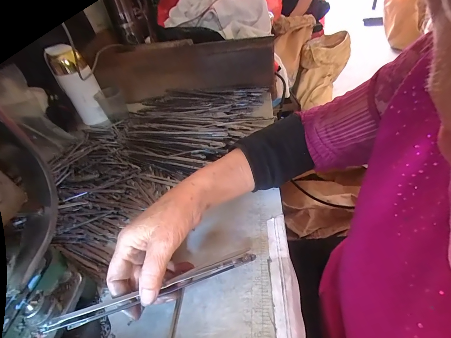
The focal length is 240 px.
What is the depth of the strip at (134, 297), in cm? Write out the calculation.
Edge pixels: (41, 331), (253, 254)
Actual size ≈ 21.3 cm
Size in the image = √((253 − 41)² + (331 − 254)²) = 226 px
Depth = focal length × actual size / size in the image = 240 × 21.3 / 226 = 22.6 cm
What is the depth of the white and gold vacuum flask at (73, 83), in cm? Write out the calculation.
Edge pixels: (55, 44), (103, 122)
Actual size ≈ 18.8 cm
Size in the image = √((103 − 55)² + (122 − 44)²) = 92 px
Depth = focal length × actual size / size in the image = 240 × 18.8 / 92 = 49.0 cm
